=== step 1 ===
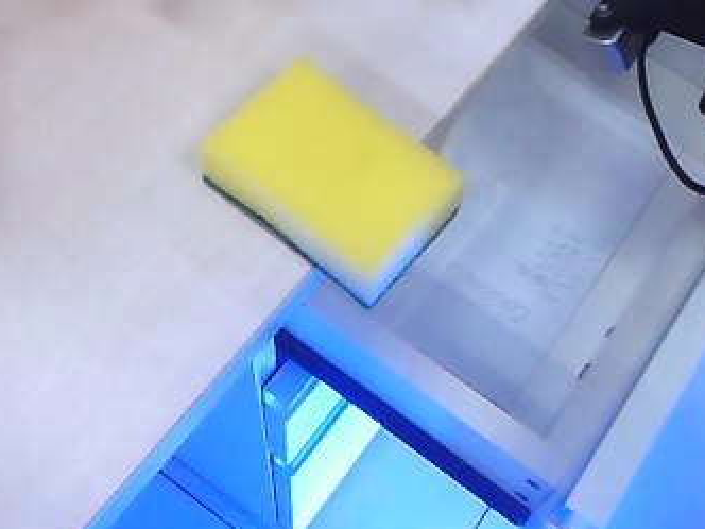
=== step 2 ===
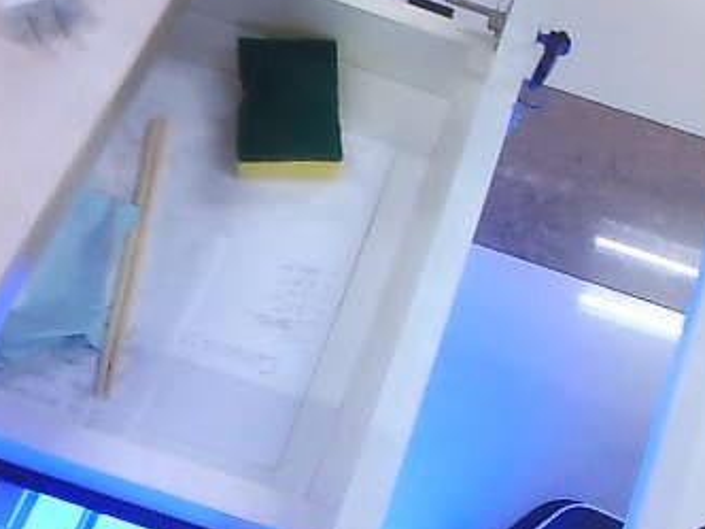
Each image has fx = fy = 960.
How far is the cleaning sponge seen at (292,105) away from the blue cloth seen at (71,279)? roughly 18.8 cm
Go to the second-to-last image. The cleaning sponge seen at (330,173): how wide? roughly 7.2 cm
